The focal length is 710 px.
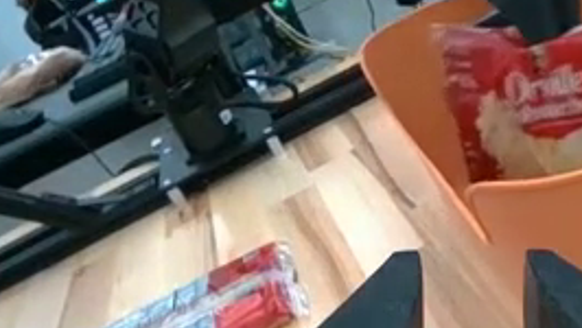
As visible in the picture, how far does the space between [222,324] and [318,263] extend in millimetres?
73

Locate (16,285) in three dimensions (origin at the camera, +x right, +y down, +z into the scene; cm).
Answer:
(-25.1, 11.3, 71.7)

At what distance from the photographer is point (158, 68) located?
26.64 inches

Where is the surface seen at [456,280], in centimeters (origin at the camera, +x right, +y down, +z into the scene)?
(9.2, 6.5, 38.6)

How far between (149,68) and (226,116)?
95mm

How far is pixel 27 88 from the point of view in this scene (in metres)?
1.192

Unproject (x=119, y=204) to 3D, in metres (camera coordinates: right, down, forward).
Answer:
(-0.160, 0.038, 0.718)

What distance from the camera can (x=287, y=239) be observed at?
52.9 centimetres

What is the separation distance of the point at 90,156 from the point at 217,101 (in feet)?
1.161

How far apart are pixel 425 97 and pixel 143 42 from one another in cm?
32.2

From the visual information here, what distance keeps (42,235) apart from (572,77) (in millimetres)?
593

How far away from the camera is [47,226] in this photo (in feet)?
2.486

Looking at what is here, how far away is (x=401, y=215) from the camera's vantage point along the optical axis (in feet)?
1.575

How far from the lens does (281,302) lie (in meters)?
0.443

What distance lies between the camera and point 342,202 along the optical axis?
21.35 inches

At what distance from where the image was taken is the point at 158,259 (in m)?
0.611

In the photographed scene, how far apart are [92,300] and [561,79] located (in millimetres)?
432

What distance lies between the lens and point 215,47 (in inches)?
27.14
